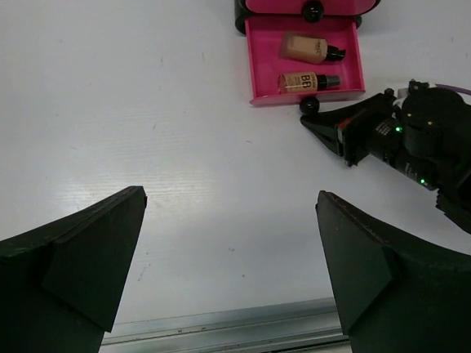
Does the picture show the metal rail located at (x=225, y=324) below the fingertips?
yes
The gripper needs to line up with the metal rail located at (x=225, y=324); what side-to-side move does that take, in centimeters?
left 1.7 centimeters
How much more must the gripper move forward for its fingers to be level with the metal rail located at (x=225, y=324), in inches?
1.0 inches
